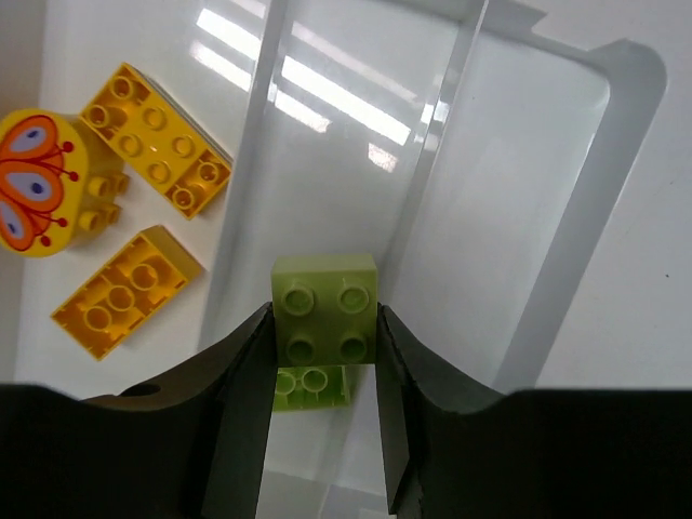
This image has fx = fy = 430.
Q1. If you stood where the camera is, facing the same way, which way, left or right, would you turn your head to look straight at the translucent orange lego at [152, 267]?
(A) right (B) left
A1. B

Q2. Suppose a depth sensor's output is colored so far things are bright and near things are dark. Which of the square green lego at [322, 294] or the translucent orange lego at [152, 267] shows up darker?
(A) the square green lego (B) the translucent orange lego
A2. A

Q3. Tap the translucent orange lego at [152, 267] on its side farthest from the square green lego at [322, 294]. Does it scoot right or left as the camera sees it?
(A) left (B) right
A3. B

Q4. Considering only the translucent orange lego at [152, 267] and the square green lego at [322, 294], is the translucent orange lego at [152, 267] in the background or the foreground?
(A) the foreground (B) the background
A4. B

